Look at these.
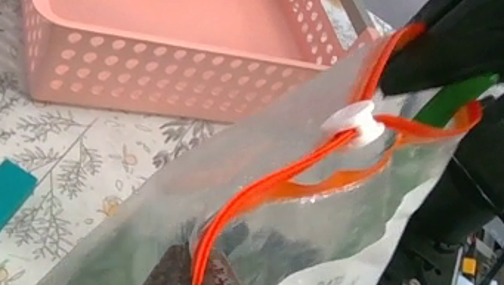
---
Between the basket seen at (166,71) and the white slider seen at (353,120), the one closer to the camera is the white slider.
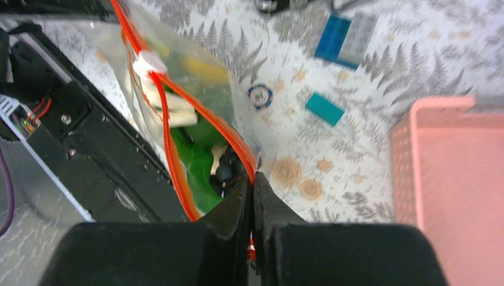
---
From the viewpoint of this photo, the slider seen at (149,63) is 13.2 centimeters away.
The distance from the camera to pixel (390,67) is 36.6 centimeters.
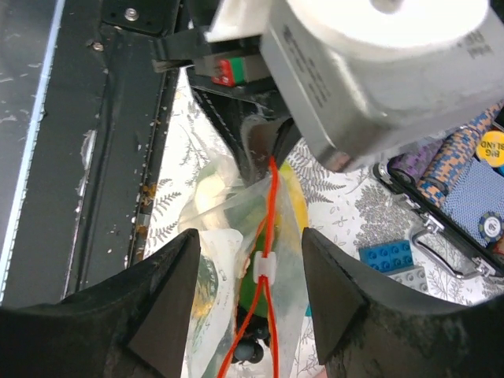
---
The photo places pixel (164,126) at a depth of 40.4 centimeters.
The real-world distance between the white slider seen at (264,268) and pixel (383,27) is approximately 13.0 centimeters.
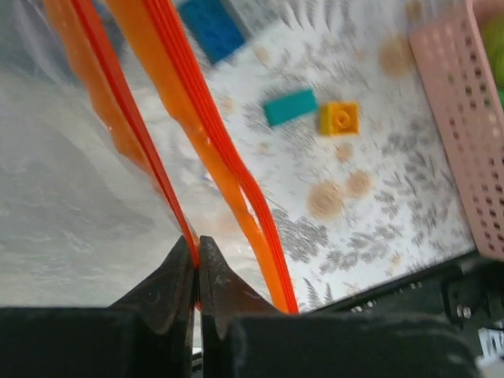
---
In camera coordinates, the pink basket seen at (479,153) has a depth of 42.1 centimeters.
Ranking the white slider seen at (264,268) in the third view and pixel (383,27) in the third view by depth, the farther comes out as the white slider seen at (264,268) in the third view.
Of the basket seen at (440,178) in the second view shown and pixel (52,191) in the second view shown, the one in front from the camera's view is the basket seen at (440,178) in the second view shown.
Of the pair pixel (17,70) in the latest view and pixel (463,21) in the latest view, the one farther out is pixel (463,21) in the latest view.
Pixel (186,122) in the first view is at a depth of 50.6 centimeters.
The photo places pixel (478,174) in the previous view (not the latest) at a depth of 45.1 centimeters.
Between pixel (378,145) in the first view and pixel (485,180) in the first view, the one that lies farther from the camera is pixel (485,180) in the first view.
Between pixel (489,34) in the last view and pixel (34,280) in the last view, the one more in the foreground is pixel (34,280) in the last view.
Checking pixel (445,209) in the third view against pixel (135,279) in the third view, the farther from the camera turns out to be pixel (445,209) in the third view.
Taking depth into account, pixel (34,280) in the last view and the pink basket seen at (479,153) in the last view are 44.6 centimeters apart.
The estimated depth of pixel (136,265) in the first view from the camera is 17.3 centimeters.
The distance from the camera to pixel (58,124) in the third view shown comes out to 37.7 centimeters.
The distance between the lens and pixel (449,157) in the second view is 33.4 centimeters.
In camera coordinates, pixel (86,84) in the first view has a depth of 44.1 centimeters.
